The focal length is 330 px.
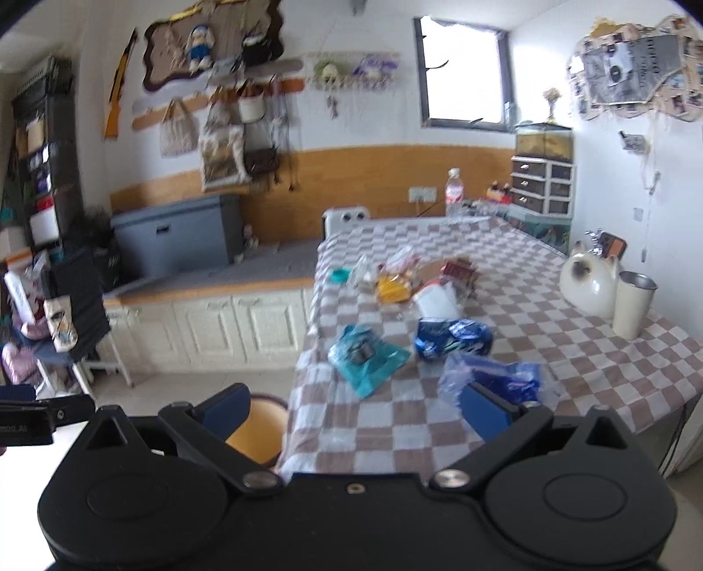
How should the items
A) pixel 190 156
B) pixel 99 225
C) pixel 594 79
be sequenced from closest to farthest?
pixel 594 79
pixel 99 225
pixel 190 156

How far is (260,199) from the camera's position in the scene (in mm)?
1777

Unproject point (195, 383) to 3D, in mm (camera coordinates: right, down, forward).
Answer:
(-857, 416, 1540)

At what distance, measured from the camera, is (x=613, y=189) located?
102.3 centimetres

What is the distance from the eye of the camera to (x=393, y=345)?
1.435 ft

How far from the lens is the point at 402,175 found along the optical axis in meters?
1.774

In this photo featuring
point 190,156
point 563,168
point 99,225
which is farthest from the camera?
point 190,156

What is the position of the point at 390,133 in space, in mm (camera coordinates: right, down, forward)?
(185, -974, 1678)

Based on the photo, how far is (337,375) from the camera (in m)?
0.410

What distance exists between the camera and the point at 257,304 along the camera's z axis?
4.801ft

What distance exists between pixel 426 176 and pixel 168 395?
6.139 feet

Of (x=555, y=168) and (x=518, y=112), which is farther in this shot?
(x=518, y=112)

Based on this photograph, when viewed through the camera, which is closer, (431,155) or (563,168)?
(563,168)

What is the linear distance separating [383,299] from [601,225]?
1250mm

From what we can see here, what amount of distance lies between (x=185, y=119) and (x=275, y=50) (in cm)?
66.5

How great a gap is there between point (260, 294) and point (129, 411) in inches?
37.29

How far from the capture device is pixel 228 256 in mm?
1562

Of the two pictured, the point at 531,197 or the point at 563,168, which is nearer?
the point at 563,168

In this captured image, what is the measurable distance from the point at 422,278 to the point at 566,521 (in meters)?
0.609

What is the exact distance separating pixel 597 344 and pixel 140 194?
7.690 ft

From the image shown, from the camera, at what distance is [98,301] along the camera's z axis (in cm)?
125.3

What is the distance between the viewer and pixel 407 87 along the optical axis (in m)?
1.567

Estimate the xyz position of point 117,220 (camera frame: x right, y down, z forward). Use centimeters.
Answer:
(-133.7, -47.0, 141.1)
